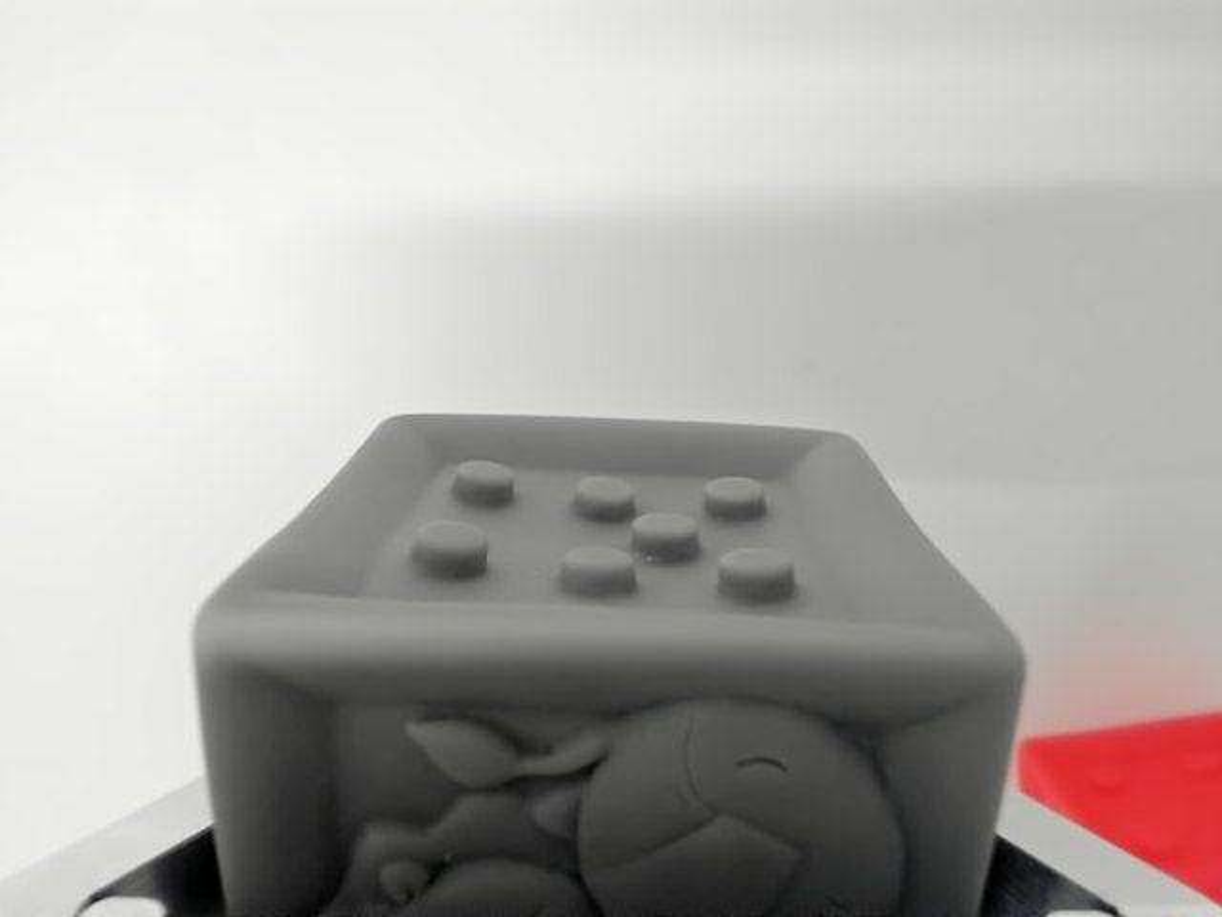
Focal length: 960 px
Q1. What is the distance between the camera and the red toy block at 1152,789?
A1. The red toy block at 1152,789 sits about 220 millimeters away.

